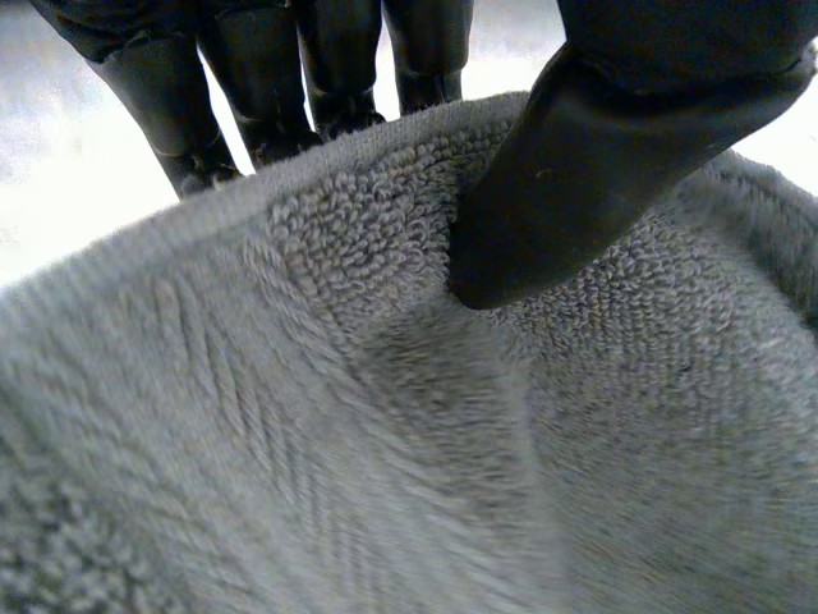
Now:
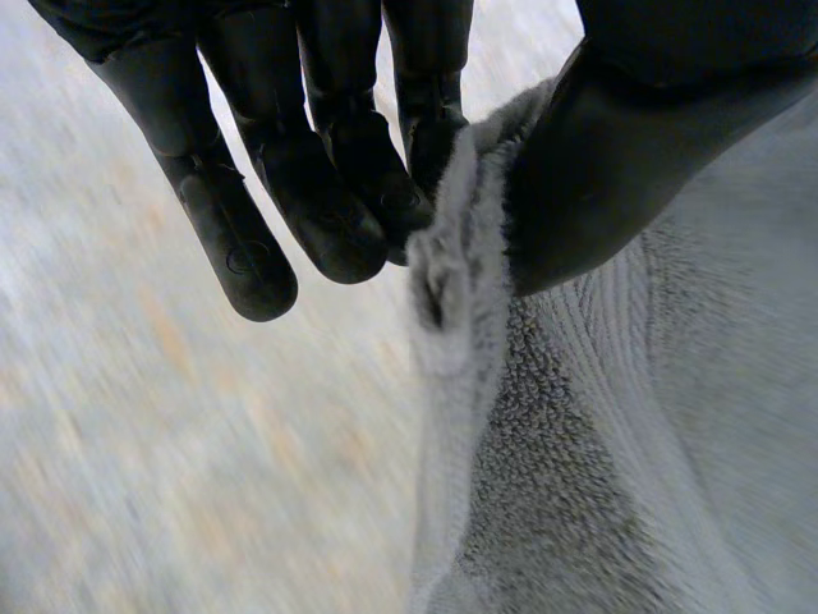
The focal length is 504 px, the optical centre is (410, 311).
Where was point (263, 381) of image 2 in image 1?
out of view
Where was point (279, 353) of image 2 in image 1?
out of view
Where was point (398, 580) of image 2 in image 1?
out of view
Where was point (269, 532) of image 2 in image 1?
out of view
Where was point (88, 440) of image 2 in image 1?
out of view
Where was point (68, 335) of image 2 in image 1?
out of view
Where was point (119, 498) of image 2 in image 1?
out of view
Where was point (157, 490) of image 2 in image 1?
out of view
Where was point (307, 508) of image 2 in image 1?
out of view
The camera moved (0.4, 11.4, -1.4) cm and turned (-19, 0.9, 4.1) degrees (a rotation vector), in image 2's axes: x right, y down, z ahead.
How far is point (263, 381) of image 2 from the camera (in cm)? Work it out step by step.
Same point in image 1: out of view, so can't triangulate
Depth by eye ≈ 49.7 cm
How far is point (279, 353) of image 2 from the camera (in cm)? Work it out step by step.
Same point in image 1: out of view, so can't triangulate
Depth by eye ≈ 50.7 cm
